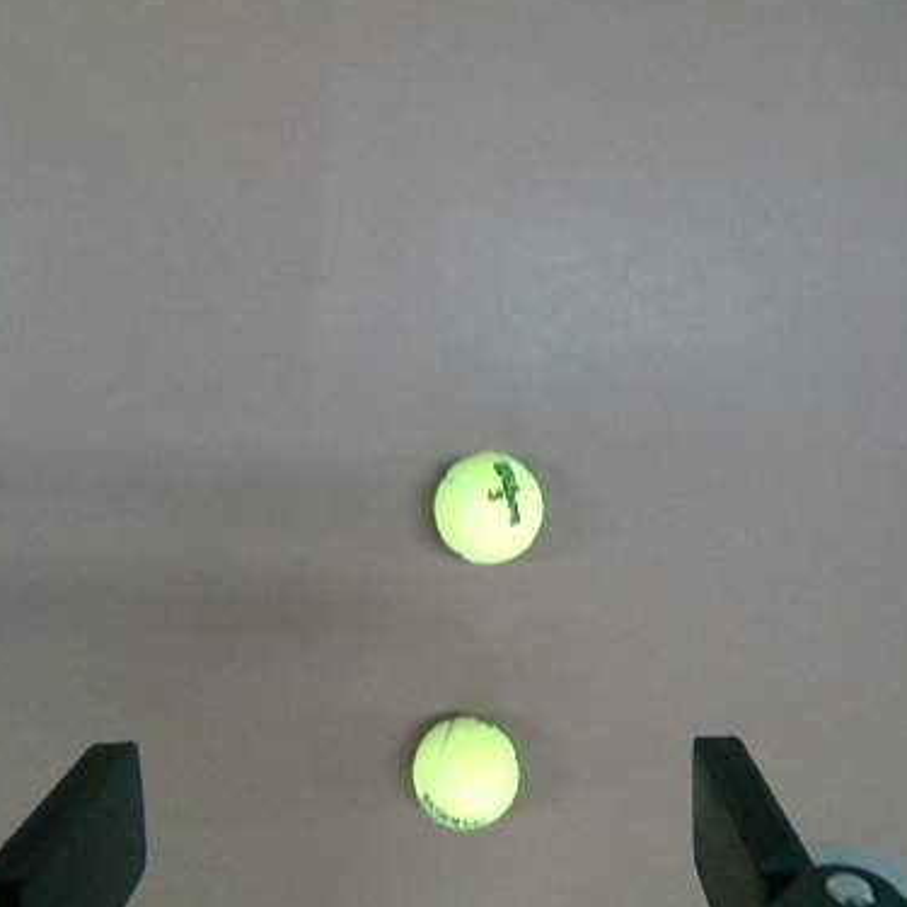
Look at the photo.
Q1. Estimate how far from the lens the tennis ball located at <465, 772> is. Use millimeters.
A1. Depth: 572 millimeters.

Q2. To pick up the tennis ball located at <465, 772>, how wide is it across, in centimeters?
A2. 6.7 centimeters wide.

